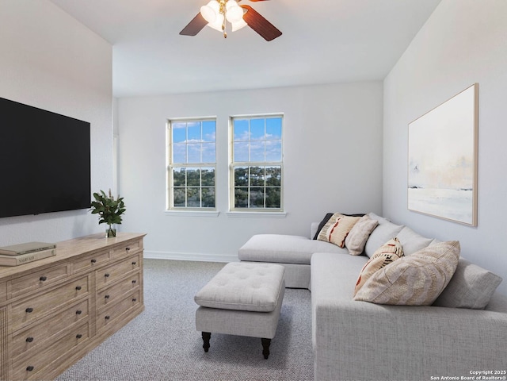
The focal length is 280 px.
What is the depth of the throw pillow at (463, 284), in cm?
133.3
